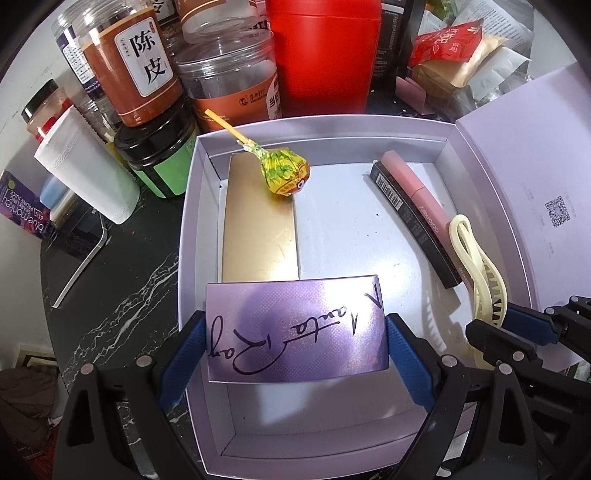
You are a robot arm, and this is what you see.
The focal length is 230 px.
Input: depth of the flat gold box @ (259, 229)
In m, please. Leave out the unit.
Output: 0.129
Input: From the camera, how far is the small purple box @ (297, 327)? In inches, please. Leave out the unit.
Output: 3.9
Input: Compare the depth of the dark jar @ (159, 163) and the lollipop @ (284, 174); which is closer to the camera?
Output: lollipop
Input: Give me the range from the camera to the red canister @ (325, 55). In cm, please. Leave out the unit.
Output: 13.1
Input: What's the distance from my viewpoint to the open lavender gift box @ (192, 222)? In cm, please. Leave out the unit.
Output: 12.7
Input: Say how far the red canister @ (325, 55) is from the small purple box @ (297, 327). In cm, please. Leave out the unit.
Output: 19.4
